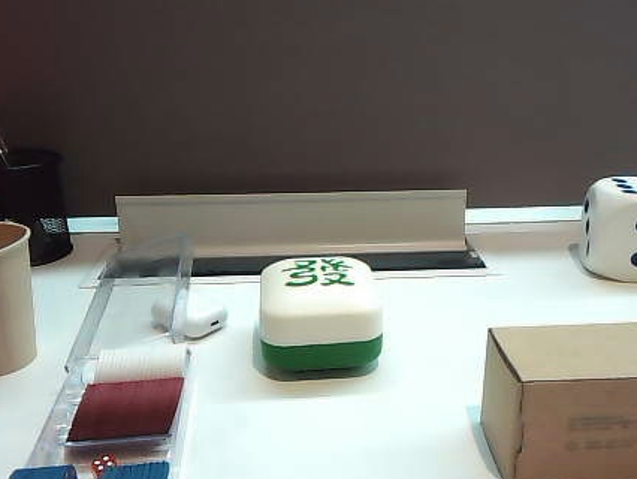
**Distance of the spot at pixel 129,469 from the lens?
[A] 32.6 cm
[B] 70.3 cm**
[A] 32.6 cm

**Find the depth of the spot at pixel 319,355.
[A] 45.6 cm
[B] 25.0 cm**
[A] 45.6 cm

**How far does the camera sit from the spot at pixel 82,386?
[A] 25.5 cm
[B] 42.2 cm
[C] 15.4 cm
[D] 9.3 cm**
[B] 42.2 cm

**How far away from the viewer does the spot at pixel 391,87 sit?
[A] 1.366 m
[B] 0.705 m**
[B] 0.705 m

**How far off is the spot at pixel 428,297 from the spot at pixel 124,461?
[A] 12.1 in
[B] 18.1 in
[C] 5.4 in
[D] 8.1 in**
[A] 12.1 in

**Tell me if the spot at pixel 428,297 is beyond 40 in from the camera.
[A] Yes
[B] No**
[B] No

